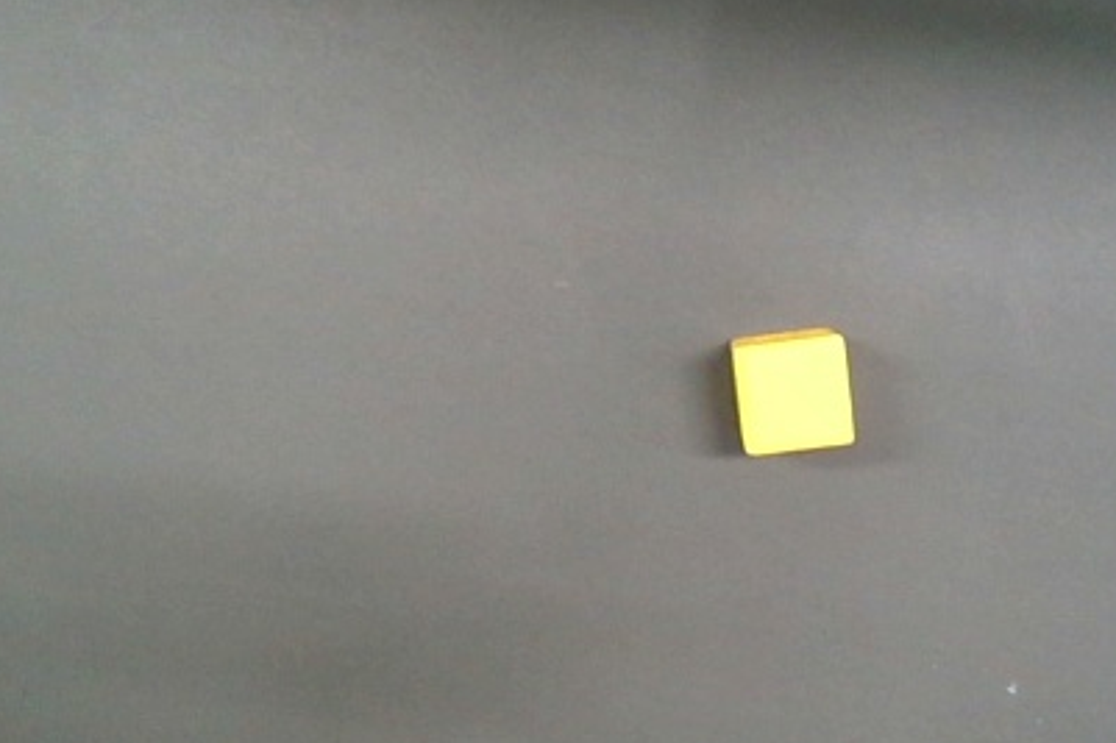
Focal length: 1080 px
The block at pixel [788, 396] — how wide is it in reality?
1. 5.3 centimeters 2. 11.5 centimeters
1

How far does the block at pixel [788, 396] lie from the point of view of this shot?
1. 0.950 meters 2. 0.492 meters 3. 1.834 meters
2

